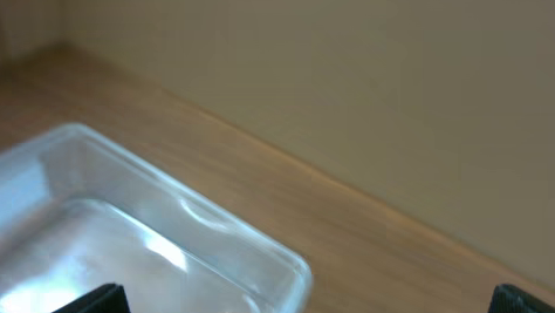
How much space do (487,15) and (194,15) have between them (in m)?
0.40

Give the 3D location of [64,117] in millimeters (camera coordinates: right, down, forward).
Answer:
(-300, -54, 570)

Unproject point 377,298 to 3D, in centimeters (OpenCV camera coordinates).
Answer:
(13.7, 19.4, 50.3)

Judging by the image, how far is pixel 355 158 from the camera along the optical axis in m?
0.62

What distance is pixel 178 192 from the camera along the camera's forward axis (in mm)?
421

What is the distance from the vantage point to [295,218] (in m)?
0.56

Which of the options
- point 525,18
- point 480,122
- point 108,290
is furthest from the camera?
point 480,122

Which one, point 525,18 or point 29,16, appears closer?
point 525,18

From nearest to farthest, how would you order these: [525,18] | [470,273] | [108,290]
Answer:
[108,290] < [525,18] < [470,273]

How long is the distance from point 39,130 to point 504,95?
0.62 metres

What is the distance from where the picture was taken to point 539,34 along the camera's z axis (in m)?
0.42

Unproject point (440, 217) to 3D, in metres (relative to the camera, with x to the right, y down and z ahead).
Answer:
(0.281, 0.105, 0.627)

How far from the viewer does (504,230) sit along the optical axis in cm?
59.7

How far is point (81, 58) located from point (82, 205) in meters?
0.31

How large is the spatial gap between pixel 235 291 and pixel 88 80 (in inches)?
16.60

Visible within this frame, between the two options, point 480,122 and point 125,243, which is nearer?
point 125,243

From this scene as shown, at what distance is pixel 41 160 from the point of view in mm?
433

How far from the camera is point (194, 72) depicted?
0.64 meters

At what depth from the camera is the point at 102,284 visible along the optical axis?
0.42 metres

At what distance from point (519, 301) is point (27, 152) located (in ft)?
1.48

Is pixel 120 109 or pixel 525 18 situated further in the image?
pixel 120 109

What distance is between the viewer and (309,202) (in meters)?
0.59

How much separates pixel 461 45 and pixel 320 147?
266 millimetres
